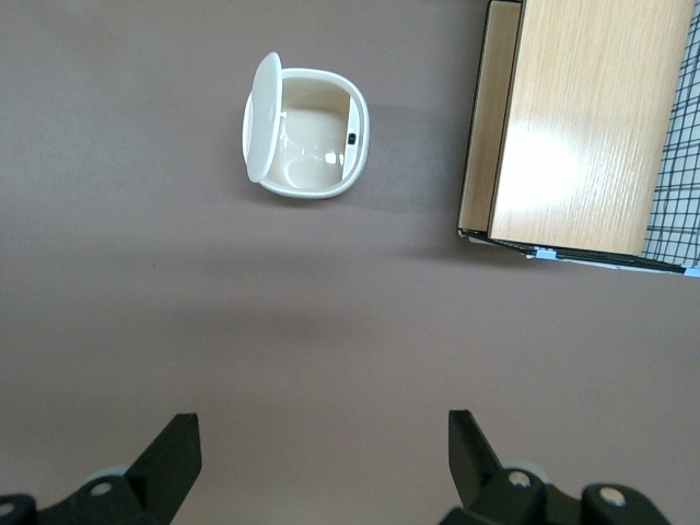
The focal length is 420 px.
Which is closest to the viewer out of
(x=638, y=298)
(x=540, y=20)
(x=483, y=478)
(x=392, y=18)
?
(x=483, y=478)

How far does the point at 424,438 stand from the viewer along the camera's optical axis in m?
0.627

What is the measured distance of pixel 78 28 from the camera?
556 mm

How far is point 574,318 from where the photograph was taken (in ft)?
1.955

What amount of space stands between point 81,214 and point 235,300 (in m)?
0.248

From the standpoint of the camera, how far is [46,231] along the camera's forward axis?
1.955ft

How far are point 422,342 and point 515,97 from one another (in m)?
0.346

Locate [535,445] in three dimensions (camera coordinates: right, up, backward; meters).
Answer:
(0.269, -0.272, -0.624)

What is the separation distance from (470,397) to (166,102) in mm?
596

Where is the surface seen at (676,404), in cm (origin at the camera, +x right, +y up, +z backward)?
(47.1, -20.6, -61.1)

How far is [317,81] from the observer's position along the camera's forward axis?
44.3cm

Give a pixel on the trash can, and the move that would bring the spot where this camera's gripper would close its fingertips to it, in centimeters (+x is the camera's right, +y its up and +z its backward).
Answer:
(306,140), offset (-5.5, 21.9, -41.1)

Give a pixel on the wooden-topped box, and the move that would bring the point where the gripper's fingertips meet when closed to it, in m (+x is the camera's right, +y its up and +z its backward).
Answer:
[579,120], offset (0.226, 0.191, -0.249)

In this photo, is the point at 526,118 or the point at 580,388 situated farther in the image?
the point at 580,388

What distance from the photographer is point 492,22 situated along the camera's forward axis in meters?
0.529

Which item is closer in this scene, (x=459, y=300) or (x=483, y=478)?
(x=483, y=478)

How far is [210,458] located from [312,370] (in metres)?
0.214

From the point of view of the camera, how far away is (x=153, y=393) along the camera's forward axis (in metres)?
0.627

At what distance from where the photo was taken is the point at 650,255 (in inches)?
16.14
